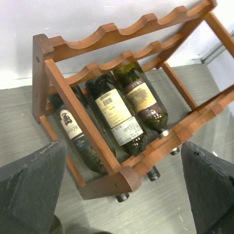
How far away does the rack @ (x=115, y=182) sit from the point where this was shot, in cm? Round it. ~27 cm
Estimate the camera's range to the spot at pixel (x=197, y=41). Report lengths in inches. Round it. ~27 in
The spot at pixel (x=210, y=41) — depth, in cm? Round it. ~72 cm
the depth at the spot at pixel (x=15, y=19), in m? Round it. ~0.38 m
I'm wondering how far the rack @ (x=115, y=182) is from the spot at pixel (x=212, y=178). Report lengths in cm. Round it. ~20 cm
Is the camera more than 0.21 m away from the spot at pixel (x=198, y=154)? No
